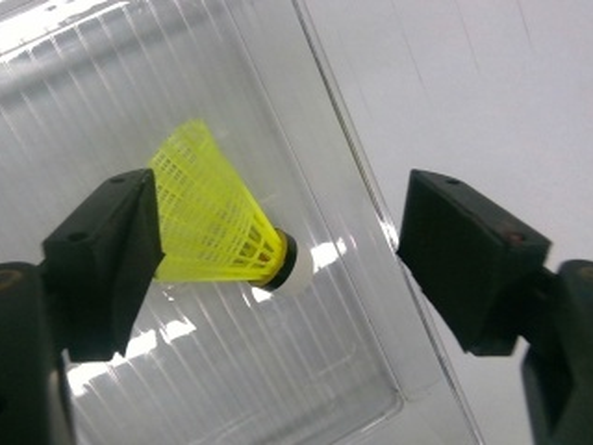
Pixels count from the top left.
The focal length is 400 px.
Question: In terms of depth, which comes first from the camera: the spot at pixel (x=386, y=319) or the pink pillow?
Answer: No pink pillow in view

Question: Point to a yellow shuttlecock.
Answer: (x=217, y=223)

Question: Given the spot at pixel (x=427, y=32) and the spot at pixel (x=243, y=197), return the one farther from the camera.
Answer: The spot at pixel (x=427, y=32)

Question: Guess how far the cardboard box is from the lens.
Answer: Cardboard box not visible

